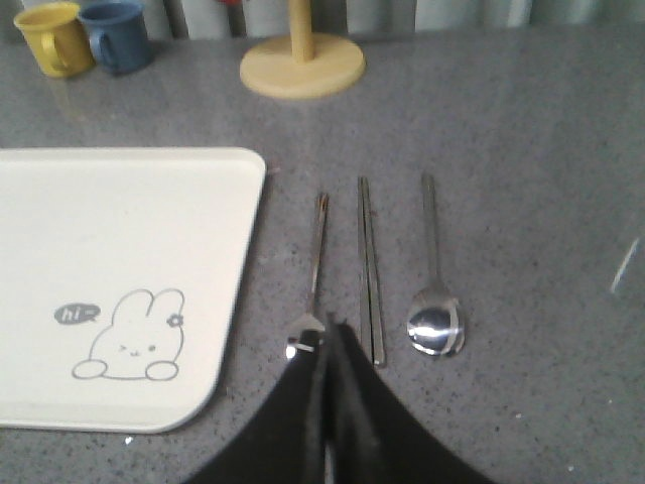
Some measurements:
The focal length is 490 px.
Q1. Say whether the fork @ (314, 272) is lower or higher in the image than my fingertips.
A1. higher

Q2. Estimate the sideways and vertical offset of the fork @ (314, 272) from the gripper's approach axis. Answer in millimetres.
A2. 8 left / 86 down

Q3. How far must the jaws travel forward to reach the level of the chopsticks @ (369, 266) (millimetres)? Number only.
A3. 235

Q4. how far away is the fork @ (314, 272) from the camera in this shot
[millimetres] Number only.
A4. 363

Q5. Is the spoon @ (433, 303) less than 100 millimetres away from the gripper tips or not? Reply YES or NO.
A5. NO

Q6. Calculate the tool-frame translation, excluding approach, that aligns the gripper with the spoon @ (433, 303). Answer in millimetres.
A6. 74 right / 94 down

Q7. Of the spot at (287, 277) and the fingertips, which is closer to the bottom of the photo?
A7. the fingertips

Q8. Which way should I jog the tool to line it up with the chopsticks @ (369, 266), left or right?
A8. right

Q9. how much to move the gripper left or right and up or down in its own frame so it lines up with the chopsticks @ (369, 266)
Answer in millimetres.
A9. 32 right / 83 down

